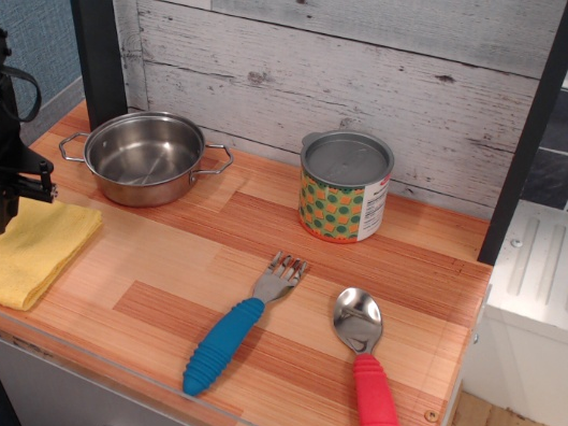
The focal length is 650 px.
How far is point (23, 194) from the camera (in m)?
0.447
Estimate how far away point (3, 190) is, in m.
0.438
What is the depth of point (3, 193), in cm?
43.9
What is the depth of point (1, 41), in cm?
39.6
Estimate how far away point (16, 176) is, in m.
0.446
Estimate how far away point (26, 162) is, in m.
0.430
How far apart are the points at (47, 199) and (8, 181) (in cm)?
2.9
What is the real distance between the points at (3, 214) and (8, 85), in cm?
8.8
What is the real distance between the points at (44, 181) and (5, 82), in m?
0.067
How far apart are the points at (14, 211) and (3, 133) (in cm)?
6.9
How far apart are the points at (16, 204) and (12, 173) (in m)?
0.038
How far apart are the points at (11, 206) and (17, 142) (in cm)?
5.5
